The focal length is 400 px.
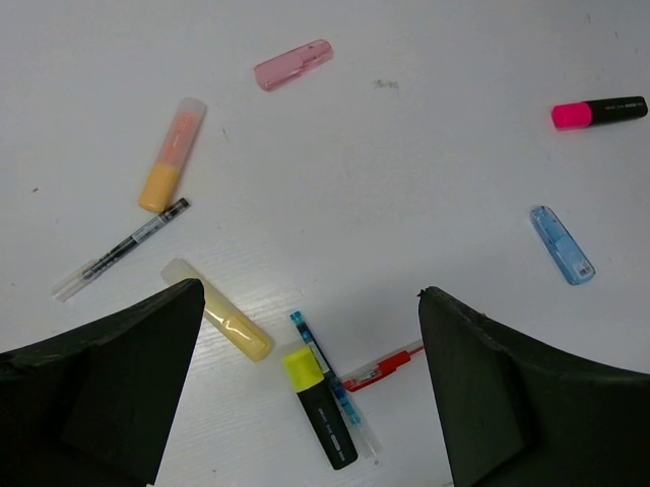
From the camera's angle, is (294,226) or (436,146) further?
(436,146)

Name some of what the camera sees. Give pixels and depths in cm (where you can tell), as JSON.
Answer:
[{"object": "flat pink eraser", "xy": [294, 65], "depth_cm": 40.7}, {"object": "slim blue pen", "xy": [302, 331], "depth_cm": 35.6}, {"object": "pink-and-black highlighter", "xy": [600, 112], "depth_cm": 41.6}, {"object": "thin clear-and-black pen", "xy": [121, 249]}, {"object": "red pen", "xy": [380, 367], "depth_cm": 35.7}, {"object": "orange highlighter", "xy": [173, 153], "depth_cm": 37.1}]

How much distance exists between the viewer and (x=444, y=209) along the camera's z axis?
0.397 metres

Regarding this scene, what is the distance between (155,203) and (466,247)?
0.972 feet

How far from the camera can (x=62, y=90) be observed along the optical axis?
38.6cm

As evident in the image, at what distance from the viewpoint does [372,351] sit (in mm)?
364

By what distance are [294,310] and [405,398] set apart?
12.8 cm

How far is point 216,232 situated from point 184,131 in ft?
0.337

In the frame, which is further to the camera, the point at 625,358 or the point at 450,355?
the point at 625,358

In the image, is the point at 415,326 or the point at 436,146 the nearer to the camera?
the point at 415,326

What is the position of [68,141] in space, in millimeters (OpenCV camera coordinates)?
(-245, -101, 377)

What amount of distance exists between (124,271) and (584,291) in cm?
44.1

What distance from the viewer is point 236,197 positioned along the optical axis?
15.00 inches

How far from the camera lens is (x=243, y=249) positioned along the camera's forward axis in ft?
1.221

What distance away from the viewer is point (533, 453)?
0.225ft

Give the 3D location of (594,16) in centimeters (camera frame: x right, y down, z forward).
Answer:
(31.2, -26.7, 45.7)

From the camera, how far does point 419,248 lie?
38.7 centimetres

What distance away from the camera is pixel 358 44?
0.424 m
